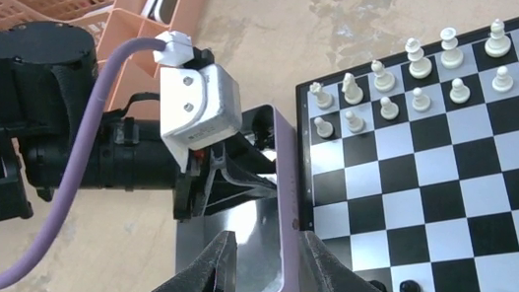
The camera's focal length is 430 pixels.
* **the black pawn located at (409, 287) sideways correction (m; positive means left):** -0.109
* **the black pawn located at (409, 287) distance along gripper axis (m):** 0.069
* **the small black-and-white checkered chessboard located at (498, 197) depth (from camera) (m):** 0.326
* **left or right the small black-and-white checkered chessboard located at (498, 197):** right
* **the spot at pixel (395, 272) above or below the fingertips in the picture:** below
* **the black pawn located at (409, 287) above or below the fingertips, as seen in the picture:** below
